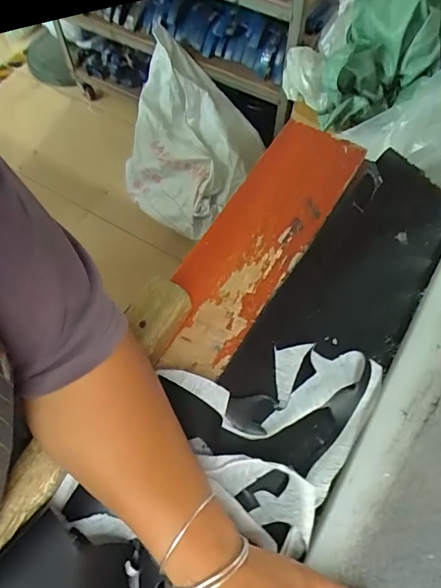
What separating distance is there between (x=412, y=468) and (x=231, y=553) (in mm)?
169

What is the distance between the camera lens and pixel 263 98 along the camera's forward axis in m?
1.32

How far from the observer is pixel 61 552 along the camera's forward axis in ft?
1.03

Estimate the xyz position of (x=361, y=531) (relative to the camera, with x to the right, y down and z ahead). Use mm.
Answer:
(112, 189, 345)

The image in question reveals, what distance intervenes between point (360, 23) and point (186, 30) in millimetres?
607

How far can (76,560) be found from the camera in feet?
1.03

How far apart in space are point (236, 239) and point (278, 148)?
12.4 cm

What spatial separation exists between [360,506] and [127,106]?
165.2 cm

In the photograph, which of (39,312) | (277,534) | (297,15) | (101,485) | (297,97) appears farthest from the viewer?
(297,15)

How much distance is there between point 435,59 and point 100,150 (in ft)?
4.22

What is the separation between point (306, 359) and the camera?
17.00 inches

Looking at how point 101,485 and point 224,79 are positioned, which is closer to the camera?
point 101,485

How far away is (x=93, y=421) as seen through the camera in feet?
1.00

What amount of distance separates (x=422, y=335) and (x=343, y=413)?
11.0cm

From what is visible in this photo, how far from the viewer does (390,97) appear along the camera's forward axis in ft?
3.57

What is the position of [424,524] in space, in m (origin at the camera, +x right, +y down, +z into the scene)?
(0.162, 0.183, 0.345)

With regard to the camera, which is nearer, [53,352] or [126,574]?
[53,352]

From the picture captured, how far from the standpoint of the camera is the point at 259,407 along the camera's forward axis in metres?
0.41

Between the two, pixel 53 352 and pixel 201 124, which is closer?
pixel 53 352

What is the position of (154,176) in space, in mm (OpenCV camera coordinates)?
(-213, -381, 1412)

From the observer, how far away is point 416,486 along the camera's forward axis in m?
0.36

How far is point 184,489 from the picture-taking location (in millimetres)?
304

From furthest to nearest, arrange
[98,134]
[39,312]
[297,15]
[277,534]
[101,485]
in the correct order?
[98,134]
[297,15]
[277,534]
[101,485]
[39,312]
